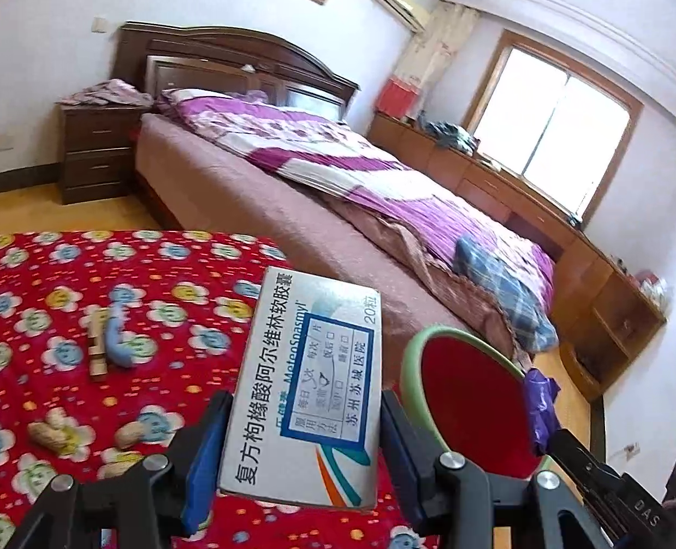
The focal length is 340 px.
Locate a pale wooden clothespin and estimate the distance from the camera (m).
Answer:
[97,346], 0.230 m

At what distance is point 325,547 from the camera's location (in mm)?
178

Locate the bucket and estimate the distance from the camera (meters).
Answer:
(468, 404), 0.477 meters

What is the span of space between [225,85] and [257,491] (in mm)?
2269

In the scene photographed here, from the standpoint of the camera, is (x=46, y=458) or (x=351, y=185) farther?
(x=351, y=185)

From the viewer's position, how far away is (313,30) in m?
2.130

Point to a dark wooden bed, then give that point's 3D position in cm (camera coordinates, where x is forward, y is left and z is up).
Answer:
[313,191], at (113.7, 8.2, 28.9)

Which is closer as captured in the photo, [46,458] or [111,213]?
[46,458]

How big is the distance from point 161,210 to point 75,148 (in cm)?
60.3

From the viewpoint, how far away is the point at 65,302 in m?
0.256

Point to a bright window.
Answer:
[553,120]

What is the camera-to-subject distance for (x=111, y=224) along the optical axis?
1292 mm

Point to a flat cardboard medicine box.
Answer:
[310,382]

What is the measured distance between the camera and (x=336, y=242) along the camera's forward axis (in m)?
0.888

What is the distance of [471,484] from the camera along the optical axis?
63mm

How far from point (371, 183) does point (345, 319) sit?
136.4 centimetres

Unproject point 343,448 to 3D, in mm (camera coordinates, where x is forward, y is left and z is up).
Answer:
(92, -3, -53)

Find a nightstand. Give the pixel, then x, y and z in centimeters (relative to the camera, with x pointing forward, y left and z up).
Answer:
(97, 153), at (128.2, 116.9, 65.1)

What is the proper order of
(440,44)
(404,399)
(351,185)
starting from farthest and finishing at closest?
(440,44)
(351,185)
(404,399)

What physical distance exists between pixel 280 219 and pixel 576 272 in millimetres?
2490

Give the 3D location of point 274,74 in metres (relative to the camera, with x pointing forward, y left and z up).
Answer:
(2.141, 0.425, 1.497)

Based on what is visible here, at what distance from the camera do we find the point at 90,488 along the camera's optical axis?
0.052 metres

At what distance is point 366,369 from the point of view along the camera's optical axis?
0.372 feet
